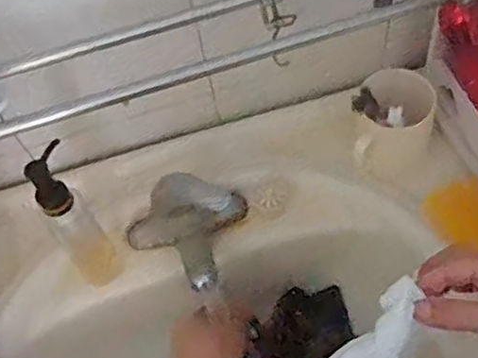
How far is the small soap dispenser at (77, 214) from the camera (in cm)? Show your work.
Endpoints: (39, 155), (106, 283)
True size ≈ 12.9 cm
Apparent size = sqrt((106 - 39)^2 + (283 - 155)^2) = 144 px
Focal length ≈ 630 px
Distance = focal length * true size / apparent size = 630 * 12.9 / 144 = 56.4 cm
